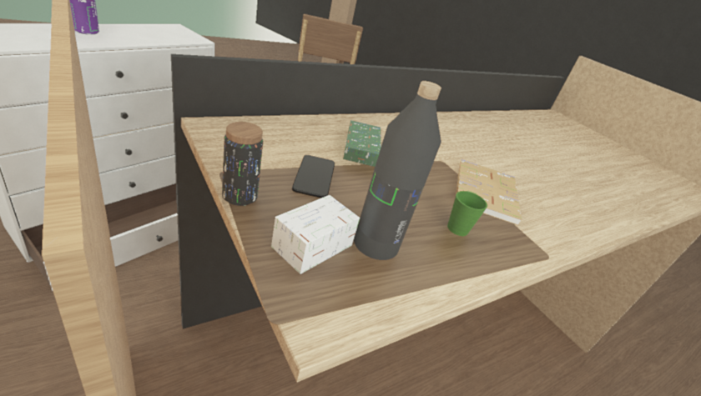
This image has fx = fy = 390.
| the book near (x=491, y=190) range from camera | 97.7 cm |
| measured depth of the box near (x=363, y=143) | 98.5 cm |
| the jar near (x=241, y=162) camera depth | 67.4 cm |
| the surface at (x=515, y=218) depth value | 89.6 cm |
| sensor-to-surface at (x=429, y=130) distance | 56.8 cm |
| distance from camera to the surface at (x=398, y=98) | 134.2 cm |
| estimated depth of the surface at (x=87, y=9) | 140.8 cm |
